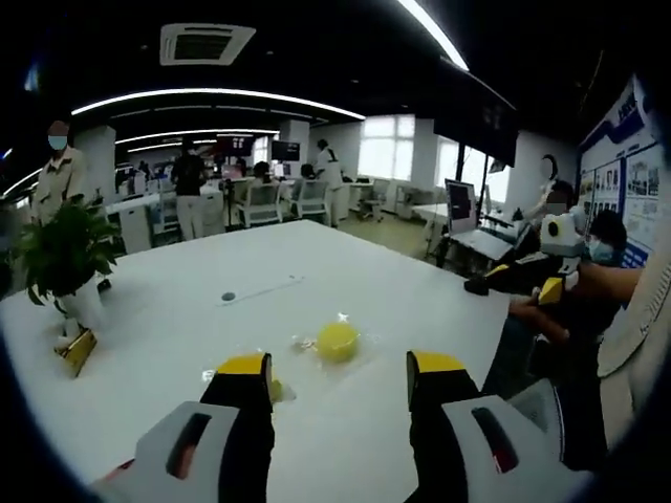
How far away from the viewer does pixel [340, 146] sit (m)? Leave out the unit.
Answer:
6.17
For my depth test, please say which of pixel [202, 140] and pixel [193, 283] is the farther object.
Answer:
pixel [202, 140]
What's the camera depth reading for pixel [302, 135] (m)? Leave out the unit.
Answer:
6.23
